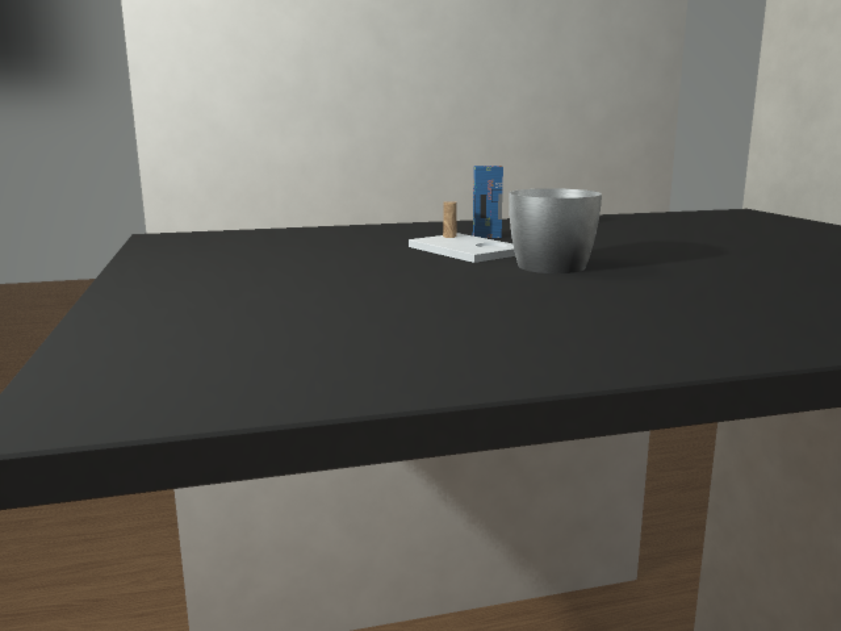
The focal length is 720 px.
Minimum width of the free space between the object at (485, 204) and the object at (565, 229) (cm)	13.9 centimetres
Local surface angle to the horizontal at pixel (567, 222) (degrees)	84 deg
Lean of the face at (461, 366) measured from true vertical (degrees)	90 deg
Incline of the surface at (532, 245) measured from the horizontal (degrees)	79 deg
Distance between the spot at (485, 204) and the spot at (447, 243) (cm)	11.0 centimetres
